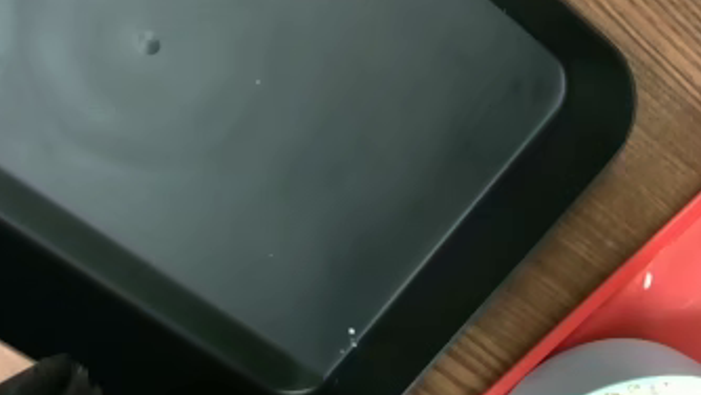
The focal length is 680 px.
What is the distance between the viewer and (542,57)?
0.228 m

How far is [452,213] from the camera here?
0.247m

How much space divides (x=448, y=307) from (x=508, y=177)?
51 millimetres

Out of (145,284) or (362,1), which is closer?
(362,1)

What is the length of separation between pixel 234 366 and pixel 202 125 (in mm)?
94

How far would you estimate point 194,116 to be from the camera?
23.9 centimetres

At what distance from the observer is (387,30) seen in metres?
0.227

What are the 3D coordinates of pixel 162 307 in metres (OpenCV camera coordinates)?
(-0.068, 0.040, 0.262)

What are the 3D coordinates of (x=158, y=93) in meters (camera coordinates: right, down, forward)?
(-0.064, -0.036, 0.237)

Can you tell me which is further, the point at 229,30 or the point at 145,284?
the point at 145,284

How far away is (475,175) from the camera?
0.795 ft

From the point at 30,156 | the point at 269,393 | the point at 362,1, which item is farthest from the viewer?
the point at 269,393

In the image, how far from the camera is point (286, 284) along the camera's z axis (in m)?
0.258

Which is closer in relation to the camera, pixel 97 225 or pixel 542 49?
pixel 542 49

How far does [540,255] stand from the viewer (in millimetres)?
253

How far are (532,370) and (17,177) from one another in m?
0.200

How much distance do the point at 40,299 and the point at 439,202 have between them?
140 mm

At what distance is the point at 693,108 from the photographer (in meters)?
0.234

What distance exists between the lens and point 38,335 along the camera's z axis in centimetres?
23.3

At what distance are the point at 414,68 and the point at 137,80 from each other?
9.3 cm

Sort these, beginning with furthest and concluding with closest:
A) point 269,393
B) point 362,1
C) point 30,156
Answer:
point 269,393 > point 30,156 > point 362,1

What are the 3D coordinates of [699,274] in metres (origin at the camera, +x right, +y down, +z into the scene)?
(0.135, 0.030, 0.252)

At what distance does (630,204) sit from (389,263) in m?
0.093
